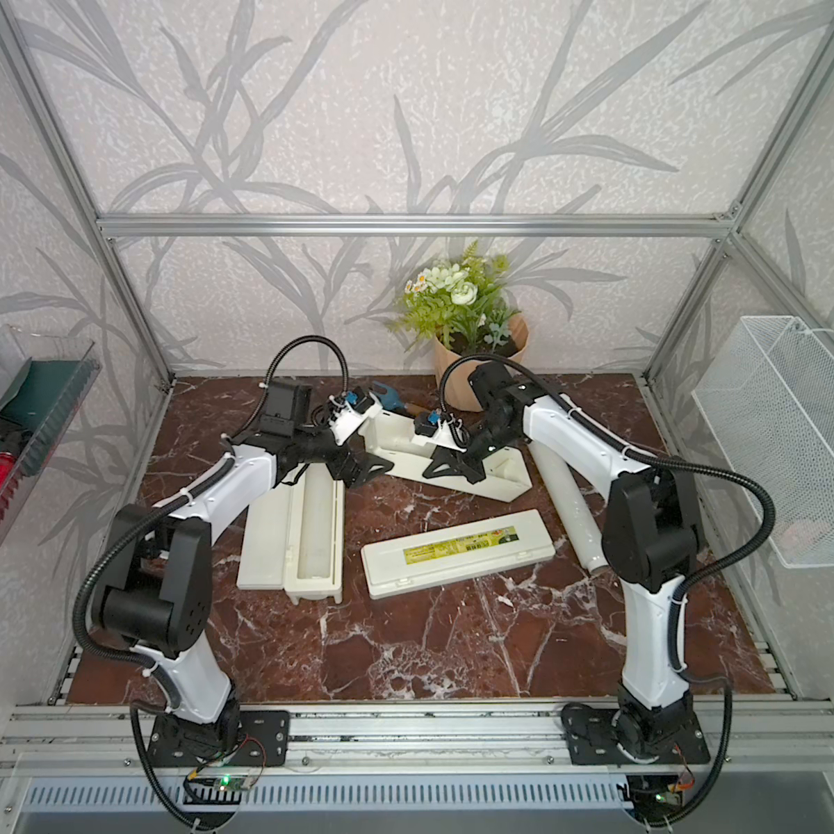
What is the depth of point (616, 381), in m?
1.219
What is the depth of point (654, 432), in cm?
113.1
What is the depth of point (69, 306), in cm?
91.6
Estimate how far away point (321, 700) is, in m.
0.789
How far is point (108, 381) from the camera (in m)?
1.046
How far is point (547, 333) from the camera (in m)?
1.196
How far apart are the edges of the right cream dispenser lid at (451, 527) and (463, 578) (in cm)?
9.2
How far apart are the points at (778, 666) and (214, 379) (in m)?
1.235
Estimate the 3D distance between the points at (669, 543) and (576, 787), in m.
0.415
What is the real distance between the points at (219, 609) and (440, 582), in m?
0.385
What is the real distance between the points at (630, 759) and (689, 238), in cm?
91.7
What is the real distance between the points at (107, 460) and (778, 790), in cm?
124.2
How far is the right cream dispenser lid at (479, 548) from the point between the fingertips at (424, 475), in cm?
16.5
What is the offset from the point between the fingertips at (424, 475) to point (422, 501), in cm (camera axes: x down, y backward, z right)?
6.4, -11.4, 0.4
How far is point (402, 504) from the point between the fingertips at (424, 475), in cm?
13.6
